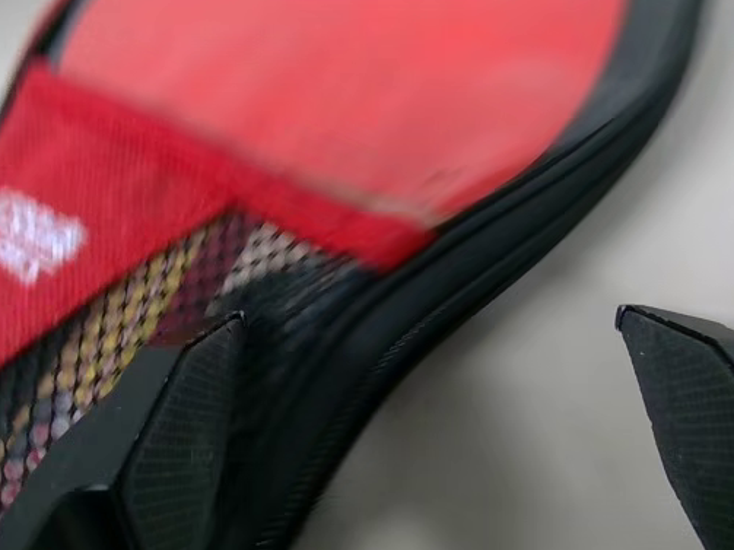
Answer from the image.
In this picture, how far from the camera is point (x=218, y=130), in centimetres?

13.1

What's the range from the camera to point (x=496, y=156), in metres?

0.116

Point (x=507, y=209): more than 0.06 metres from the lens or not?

Yes.

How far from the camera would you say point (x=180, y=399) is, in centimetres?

7.2

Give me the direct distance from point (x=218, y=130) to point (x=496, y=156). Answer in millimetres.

63

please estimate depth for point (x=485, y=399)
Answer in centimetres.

11.2

